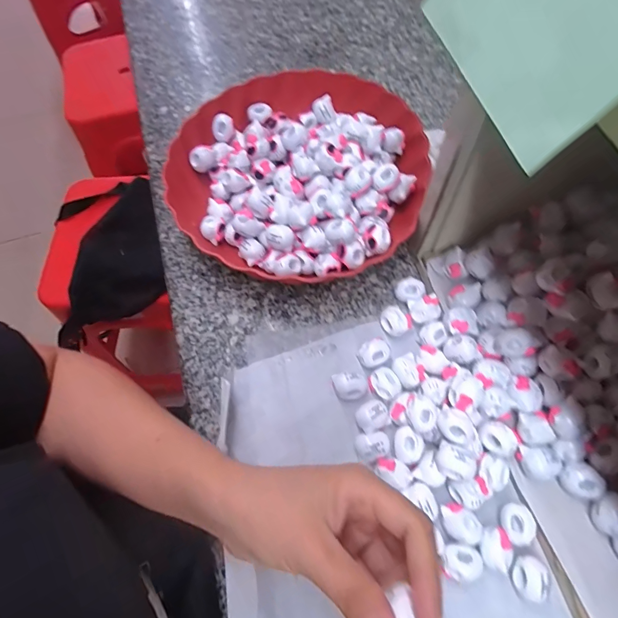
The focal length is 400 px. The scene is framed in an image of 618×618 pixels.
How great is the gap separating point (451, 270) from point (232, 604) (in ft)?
0.963

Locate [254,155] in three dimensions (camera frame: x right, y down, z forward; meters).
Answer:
(-0.053, -0.149, 0.384)

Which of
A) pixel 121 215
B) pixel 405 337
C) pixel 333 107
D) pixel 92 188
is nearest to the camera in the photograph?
pixel 405 337

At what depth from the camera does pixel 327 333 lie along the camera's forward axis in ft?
1.118

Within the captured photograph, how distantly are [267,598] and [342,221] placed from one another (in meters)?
0.276

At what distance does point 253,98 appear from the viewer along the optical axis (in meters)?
0.429

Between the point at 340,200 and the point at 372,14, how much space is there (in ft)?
1.416

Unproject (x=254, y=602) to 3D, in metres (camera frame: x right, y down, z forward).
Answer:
(-0.036, 0.192, 0.259)

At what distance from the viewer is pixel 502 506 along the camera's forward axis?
0.895 feet

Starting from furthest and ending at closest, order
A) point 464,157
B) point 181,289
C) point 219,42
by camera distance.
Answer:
point 219,42
point 181,289
point 464,157

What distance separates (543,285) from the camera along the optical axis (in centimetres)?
27.8

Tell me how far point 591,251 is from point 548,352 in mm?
78

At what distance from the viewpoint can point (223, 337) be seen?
0.348m

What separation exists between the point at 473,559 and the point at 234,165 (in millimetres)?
376

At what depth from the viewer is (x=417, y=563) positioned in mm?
169

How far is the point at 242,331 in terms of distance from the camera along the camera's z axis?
0.350 metres

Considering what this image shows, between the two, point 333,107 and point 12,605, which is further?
point 333,107

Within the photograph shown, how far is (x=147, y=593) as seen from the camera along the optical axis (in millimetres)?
230

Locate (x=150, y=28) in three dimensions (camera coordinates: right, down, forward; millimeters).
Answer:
(-237, -420, 594)

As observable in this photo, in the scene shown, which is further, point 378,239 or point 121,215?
point 121,215

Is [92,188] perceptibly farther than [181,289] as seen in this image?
Yes

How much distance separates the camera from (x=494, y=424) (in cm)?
28.0

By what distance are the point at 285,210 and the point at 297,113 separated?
0.168 m
